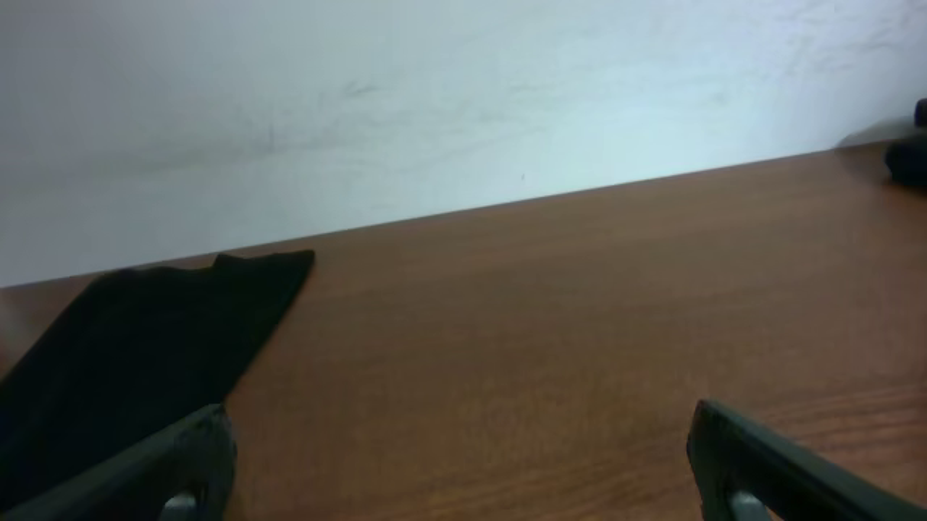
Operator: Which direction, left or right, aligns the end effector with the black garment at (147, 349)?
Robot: That's left.
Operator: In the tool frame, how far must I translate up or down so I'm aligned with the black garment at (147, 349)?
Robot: It's 19.0 cm down in the gripper's frame.
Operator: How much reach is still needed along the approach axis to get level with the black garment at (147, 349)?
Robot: That'd be 27.8 cm.
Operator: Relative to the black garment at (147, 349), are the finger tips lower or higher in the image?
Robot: The finger tips are lower in the image.
